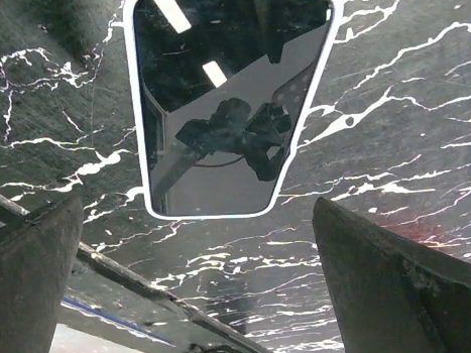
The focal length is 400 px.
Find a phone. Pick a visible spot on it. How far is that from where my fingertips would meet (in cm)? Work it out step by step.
Where the fingertips would meet: at (196, 205), depth ≈ 14.9 cm
Phone: at (230, 42), depth ≈ 14.3 cm
Forward = object depth − fingertip depth = 14.3 − 14.9 = -0.6 cm
Right of the fingertips ≈ 1.2 cm
Down from the fingertips ≈ -6.0 cm
Straight-line distance = √(forward² + right² + down²) = √((-0.6)² + 1.2² + (-6.0)²) = 6.1 cm
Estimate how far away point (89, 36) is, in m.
0.153
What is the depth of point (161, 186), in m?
0.213
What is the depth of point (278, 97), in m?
0.167
